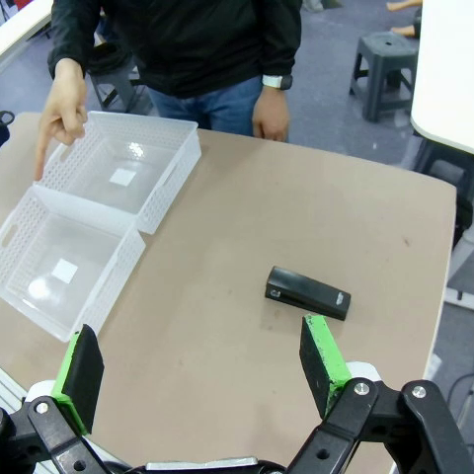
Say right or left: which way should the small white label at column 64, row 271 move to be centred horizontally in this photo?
right
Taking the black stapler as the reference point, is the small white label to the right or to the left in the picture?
left
